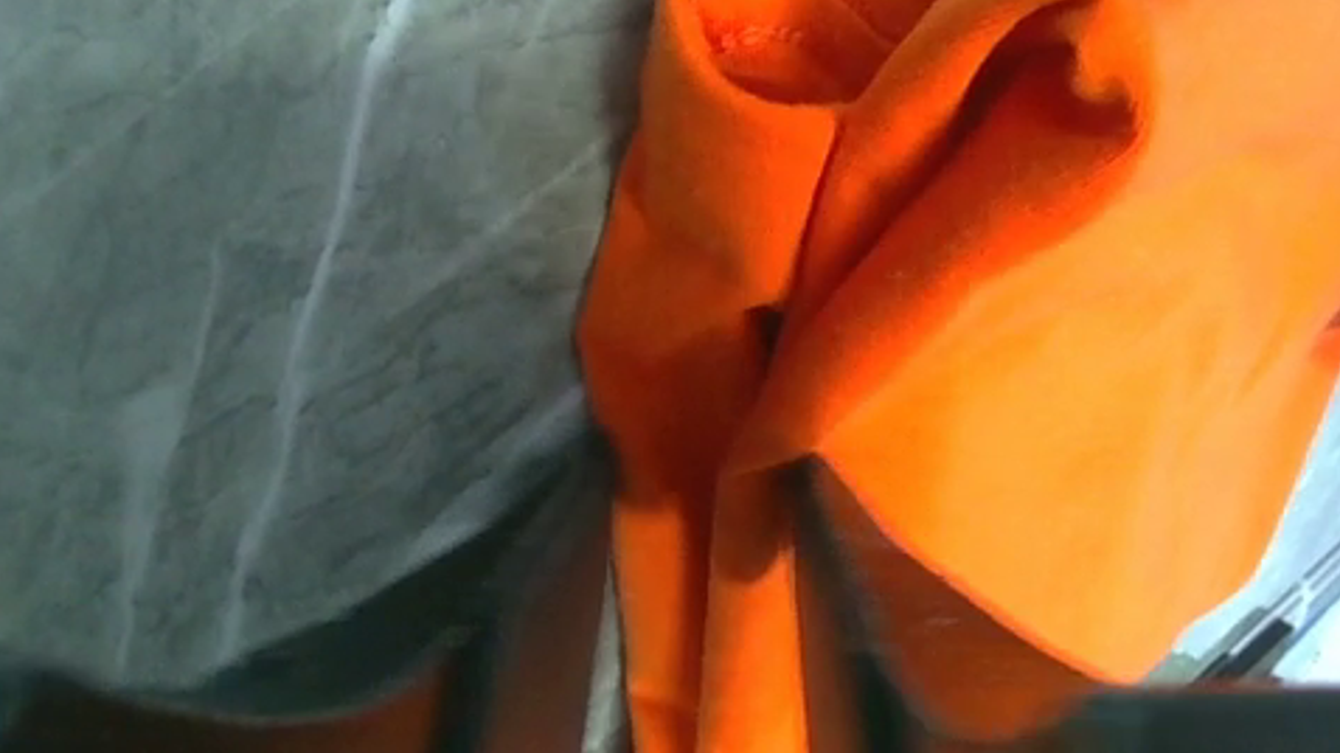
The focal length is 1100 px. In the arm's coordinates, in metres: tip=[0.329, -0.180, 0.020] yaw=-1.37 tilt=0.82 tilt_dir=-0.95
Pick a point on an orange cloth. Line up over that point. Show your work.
Orange cloth: pixel (1009, 228)
Spot straight below the gripper: (696, 472)
Offset right in the image ≈ 0.027 m
Offset up in the image ≈ 0.037 m
Image right, in the arm's axes = (cos(yaw), sin(yaw)) = (cos(-1.37), sin(-1.37)) = (0.199, -0.980)
Image up, in the arm's axes = (-sin(yaw), cos(yaw)) = (0.980, 0.199)
Move = offset right × image right + offset up × image up = 0.027 × (0.199, -0.980) + 0.037 × (0.980, 0.199) = (0.042, -0.019) m
Target = tip + move = (0.329, -0.180) + (0.042, -0.019) = (0.371, -0.199) m
Distance to move = √(0.042² + (-0.019)²) = 0.046 m
Lined up before the move (within 0.02 m)? 0.046 ≥ 0.02, so no
